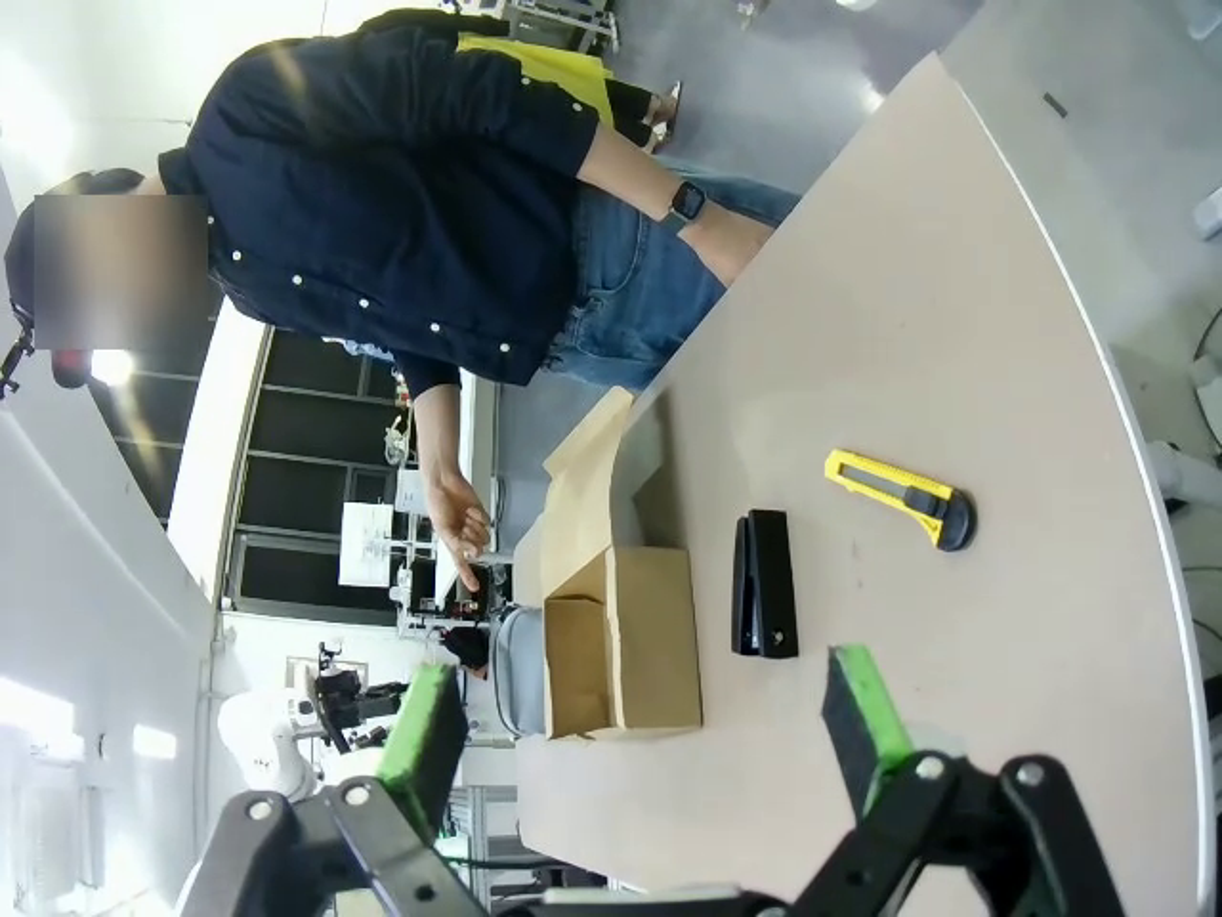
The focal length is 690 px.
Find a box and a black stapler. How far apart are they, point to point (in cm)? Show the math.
Box: pixel (621, 669), depth ≈ 61.8 cm
Black stapler: pixel (766, 616), depth ≈ 51.9 cm
Difference across the image ≈ 13.1 cm
Depth difference = 61.8 - 51.9 = 9.9 cm
Distance = √(difference across the image² + depth difference²) = √(13.1² + 9.9²) = 16.4 cm
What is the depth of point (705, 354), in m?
0.721
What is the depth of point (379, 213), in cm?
69.7
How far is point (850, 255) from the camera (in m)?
0.502
